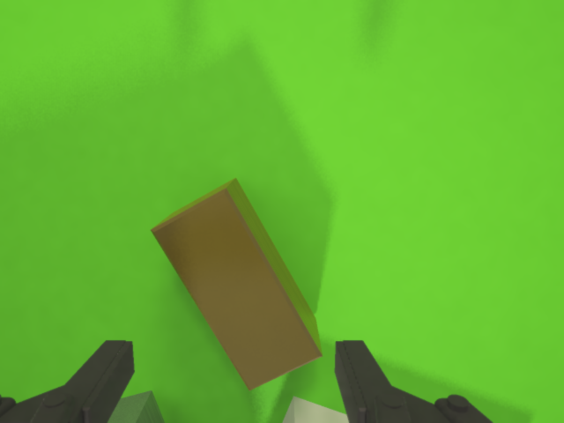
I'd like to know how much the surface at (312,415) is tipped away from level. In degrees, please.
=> 90
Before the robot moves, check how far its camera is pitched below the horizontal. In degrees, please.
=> 79
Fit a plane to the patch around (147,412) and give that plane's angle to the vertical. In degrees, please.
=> 0
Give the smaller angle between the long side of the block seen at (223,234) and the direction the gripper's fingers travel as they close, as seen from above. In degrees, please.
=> 61
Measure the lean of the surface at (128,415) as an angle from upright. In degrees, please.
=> 0
